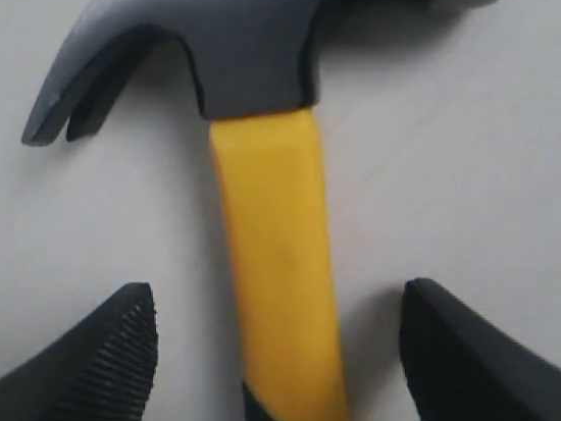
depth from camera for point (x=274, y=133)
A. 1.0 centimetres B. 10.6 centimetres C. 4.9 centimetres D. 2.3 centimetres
B
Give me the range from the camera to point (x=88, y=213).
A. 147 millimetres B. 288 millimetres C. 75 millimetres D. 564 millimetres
A
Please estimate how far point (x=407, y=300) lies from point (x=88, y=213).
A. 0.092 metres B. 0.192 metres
A
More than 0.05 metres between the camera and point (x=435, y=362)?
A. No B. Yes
B
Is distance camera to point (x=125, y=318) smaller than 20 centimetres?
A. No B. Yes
B
